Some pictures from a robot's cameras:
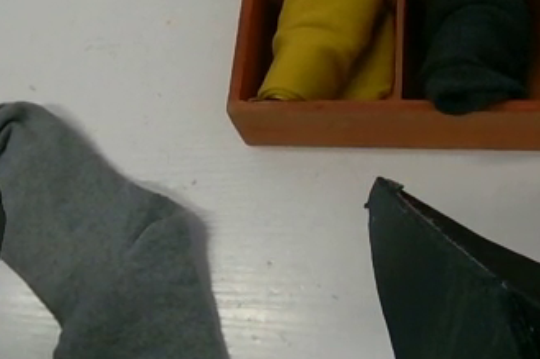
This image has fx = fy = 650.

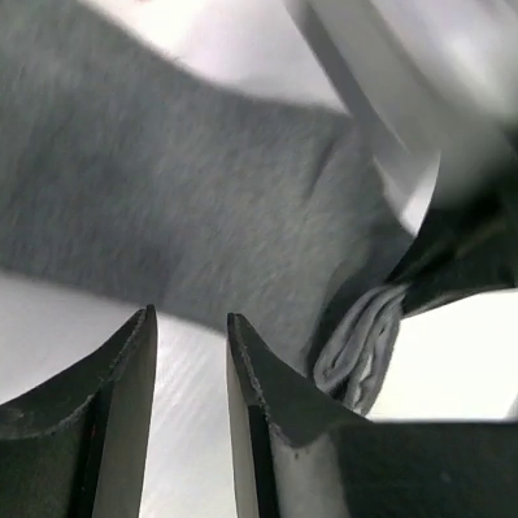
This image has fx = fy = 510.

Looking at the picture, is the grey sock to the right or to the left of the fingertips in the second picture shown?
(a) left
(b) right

(a) left

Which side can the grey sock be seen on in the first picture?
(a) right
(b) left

(b) left

